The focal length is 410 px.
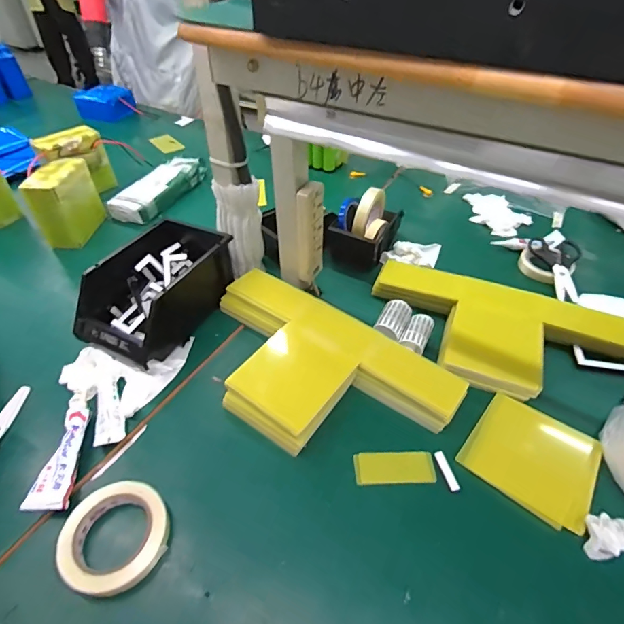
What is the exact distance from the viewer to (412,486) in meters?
0.515

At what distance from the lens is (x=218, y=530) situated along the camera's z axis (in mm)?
477

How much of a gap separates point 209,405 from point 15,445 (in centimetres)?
25.7

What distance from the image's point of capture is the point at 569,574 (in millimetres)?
447

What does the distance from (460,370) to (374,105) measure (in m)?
0.415

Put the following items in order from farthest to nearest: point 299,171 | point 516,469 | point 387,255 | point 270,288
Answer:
point 387,255 → point 270,288 → point 299,171 → point 516,469

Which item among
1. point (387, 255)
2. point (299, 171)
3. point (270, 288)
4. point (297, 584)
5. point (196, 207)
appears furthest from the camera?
point (196, 207)

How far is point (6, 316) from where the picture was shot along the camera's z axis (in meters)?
0.713

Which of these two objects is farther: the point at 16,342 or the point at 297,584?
the point at 16,342

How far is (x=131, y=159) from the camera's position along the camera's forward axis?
112.7 centimetres

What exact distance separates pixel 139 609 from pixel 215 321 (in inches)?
16.49

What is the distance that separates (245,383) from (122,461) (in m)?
0.187

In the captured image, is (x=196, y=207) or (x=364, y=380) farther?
(x=196, y=207)

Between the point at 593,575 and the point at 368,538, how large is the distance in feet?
0.813

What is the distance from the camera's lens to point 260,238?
0.745 meters

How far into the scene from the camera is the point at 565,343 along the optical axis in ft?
2.200

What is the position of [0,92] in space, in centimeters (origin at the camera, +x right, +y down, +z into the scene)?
(-121.8, -86.0, 158.5)

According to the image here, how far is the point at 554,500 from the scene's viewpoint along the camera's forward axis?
0.496m

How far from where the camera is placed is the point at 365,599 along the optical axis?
0.431 metres

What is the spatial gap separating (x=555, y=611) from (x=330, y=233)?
0.645 meters

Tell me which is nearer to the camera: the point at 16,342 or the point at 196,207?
the point at 16,342

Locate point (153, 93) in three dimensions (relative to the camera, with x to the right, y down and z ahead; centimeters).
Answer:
(-60.2, -83.3, 154.5)

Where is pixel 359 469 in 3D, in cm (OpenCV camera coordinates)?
(6.3, 20.6, 53.1)
